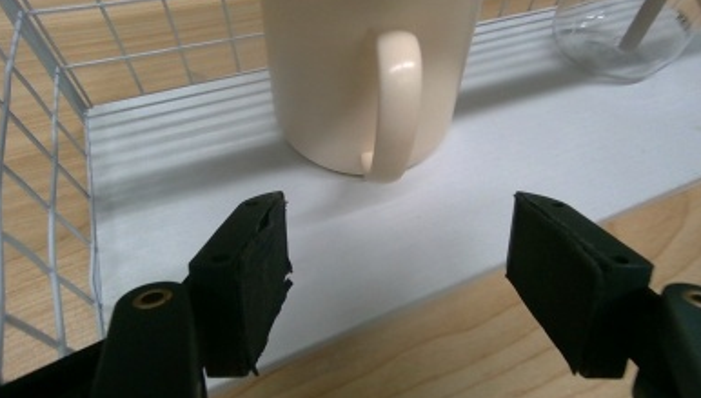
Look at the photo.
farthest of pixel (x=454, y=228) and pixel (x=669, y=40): pixel (x=669, y=40)
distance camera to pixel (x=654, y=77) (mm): 230
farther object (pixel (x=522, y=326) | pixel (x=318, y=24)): pixel (x=522, y=326)
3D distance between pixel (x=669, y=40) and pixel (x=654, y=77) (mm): 30
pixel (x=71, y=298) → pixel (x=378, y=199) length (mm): 129
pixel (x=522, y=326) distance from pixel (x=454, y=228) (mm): 47
